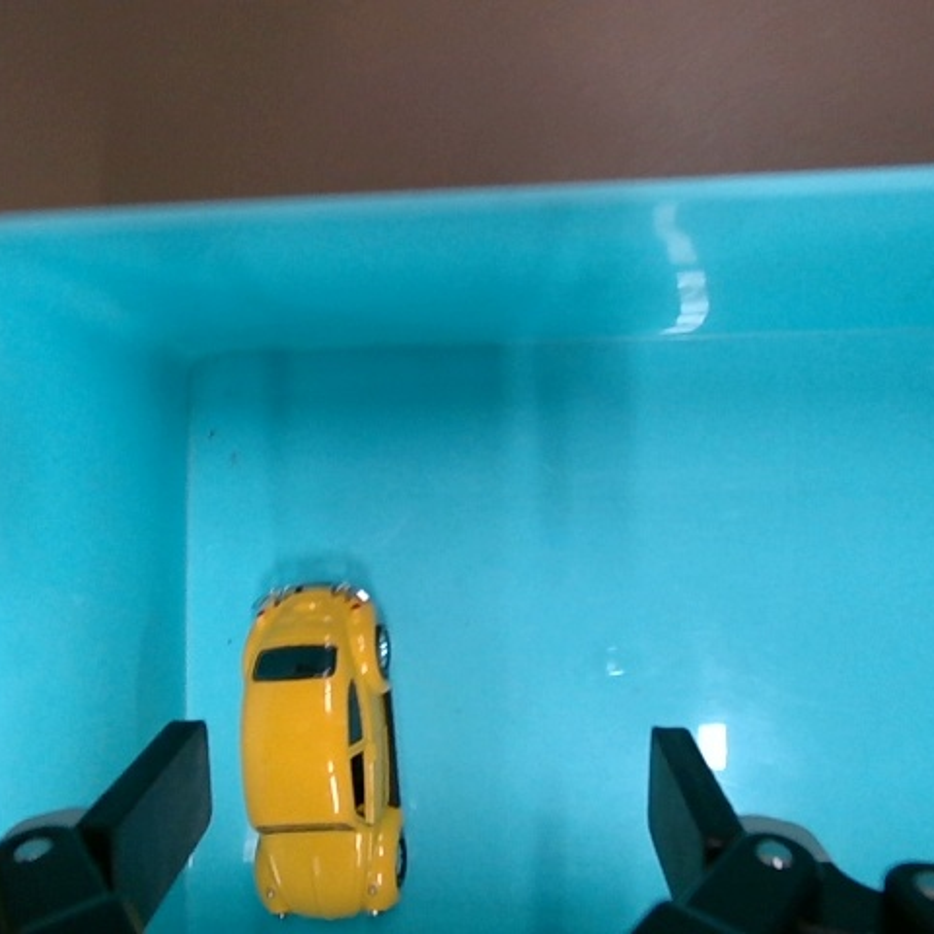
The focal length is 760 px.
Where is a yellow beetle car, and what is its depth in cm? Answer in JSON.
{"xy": [318, 711], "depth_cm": 23.3}
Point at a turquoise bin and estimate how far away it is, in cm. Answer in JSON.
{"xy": [728, 458], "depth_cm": 25.6}
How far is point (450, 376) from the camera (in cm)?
26.7
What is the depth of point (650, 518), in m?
0.257
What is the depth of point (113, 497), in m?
0.231
